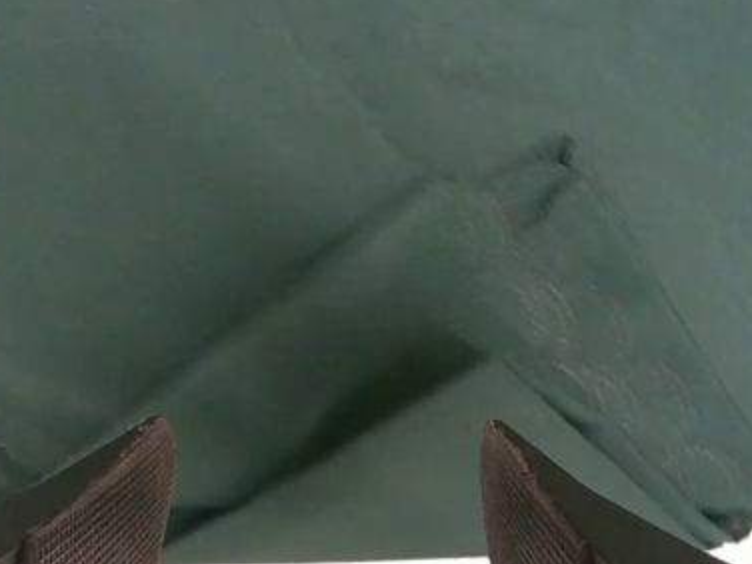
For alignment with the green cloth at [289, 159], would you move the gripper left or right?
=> left
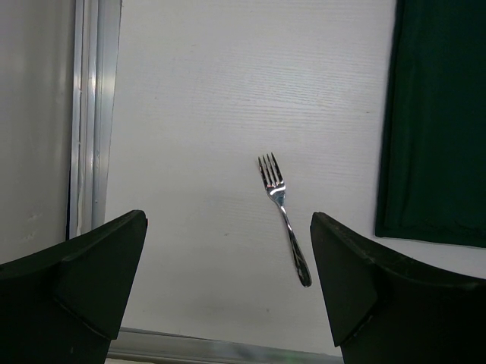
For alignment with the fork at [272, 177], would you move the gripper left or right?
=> right
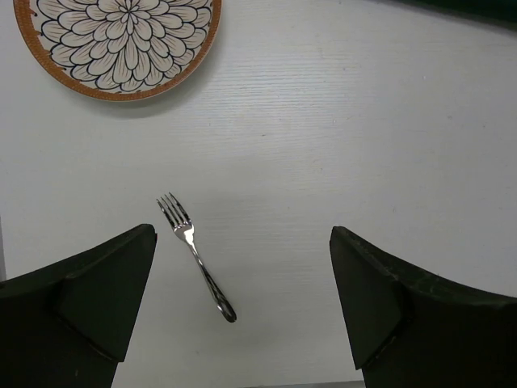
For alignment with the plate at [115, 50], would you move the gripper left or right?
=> left
